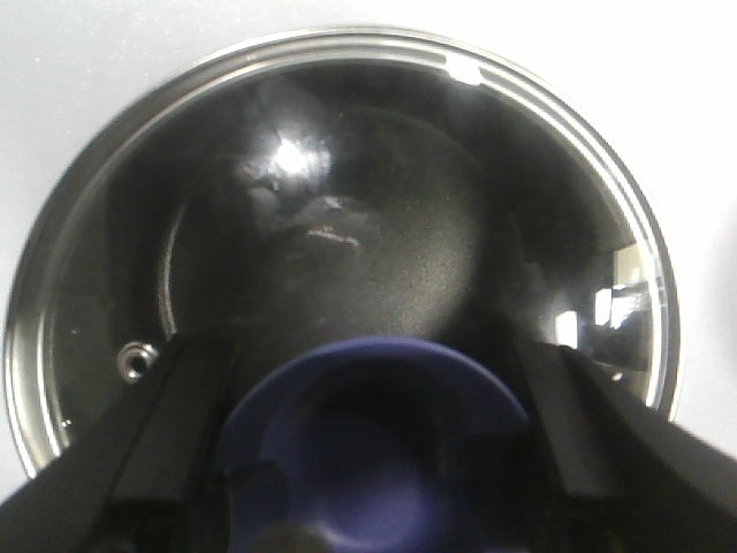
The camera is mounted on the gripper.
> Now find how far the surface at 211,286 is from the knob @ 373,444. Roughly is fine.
13 cm
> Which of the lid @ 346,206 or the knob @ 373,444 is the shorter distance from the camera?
the knob
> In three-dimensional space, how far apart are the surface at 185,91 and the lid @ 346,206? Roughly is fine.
10 cm
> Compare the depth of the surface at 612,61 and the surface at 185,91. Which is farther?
the surface at 612,61
